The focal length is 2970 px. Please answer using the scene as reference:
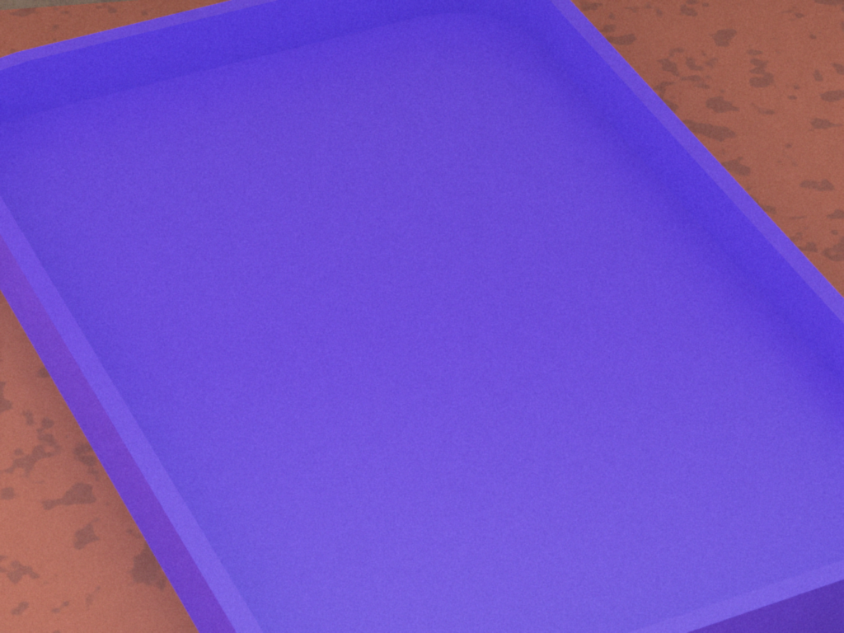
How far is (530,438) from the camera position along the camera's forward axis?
582 mm

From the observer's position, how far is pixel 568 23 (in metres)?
0.670

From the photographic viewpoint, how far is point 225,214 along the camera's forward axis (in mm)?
635

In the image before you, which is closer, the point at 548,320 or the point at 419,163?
the point at 548,320

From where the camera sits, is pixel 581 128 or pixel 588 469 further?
pixel 581 128

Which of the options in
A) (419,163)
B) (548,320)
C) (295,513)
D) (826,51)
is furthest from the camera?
(826,51)

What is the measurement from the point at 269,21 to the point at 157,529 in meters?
0.165

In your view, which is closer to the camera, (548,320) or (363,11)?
(548,320)

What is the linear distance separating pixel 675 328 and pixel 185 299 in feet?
0.331

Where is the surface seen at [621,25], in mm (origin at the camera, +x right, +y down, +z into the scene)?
(47, -68, 699)

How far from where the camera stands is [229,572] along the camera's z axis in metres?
0.551

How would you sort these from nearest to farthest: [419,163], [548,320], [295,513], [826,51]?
1. [295,513]
2. [548,320]
3. [419,163]
4. [826,51]

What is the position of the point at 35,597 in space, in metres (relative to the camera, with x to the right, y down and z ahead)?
(-0.071, 0.052, 0.550)

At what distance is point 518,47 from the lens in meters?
0.686

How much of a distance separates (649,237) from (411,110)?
6.8 centimetres

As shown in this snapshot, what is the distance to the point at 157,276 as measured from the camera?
2.029ft

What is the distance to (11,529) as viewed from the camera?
0.564m

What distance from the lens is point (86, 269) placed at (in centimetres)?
62.0

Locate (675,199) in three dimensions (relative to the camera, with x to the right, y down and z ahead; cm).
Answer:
(5.5, -2.5, 64.2)

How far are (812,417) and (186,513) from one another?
5.10 inches

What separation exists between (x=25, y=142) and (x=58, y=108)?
14mm

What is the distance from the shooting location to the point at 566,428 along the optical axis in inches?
23.01

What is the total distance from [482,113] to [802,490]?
0.448 feet
